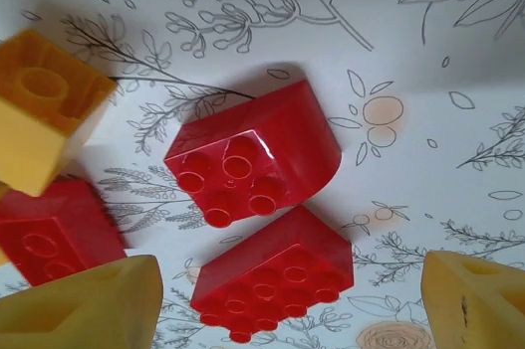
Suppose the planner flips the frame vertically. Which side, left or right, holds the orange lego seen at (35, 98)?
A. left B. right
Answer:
A. left
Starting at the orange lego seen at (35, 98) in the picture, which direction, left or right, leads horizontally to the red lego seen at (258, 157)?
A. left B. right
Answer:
B. right
